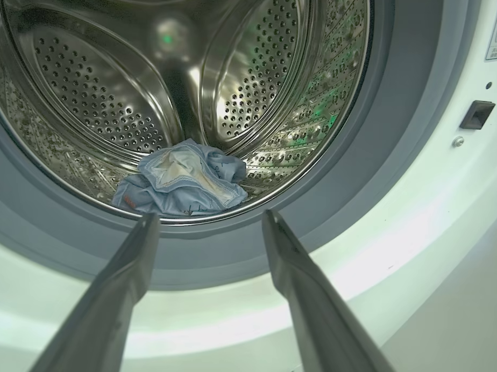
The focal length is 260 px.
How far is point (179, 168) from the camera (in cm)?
28.9
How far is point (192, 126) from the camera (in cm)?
46.8
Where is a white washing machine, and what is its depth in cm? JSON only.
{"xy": [1, 247], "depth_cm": 15.4}
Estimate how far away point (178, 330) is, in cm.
24.8
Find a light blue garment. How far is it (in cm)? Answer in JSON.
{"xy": [186, 186], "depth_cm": 28.4}
